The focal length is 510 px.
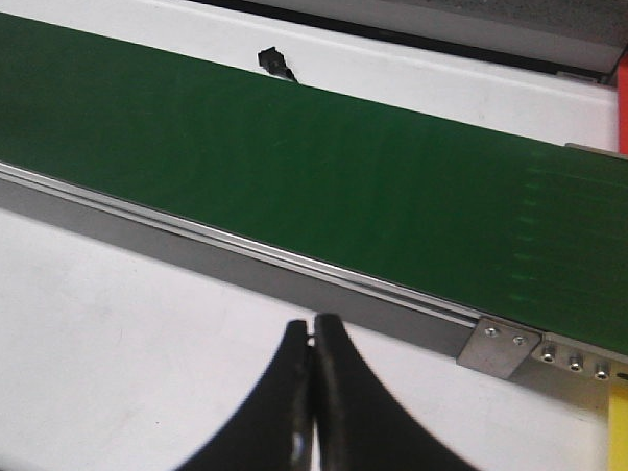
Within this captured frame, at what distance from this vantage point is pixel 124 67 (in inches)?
16.32

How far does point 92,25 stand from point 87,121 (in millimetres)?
246

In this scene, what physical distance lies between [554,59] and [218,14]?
36.0cm

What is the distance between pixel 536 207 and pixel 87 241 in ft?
1.081

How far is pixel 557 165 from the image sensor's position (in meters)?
0.357

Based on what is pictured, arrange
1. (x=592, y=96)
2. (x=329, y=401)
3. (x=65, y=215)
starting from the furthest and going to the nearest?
(x=592, y=96)
(x=65, y=215)
(x=329, y=401)

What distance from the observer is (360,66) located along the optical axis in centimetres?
52.4

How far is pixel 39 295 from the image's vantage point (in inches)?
14.77

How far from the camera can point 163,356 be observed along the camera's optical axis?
350mm

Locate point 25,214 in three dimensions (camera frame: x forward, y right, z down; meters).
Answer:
(0.419, -0.235, -0.018)

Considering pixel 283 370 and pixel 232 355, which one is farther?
pixel 232 355

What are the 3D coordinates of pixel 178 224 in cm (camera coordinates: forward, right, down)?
(33.3, -8.8, -0.7)

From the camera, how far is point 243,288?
0.380 meters

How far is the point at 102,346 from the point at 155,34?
0.355 metres

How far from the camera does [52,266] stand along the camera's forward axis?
0.390 metres

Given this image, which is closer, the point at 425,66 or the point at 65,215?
the point at 65,215

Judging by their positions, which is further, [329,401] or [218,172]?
[218,172]

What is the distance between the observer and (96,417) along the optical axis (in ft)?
1.074

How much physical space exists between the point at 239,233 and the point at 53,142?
0.160 metres

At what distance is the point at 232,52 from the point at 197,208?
269 mm

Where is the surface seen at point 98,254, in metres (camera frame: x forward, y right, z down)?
(0.396, -0.165, 0.015)

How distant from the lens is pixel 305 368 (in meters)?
0.090

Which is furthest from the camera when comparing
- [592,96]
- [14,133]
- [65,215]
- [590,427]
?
[592,96]
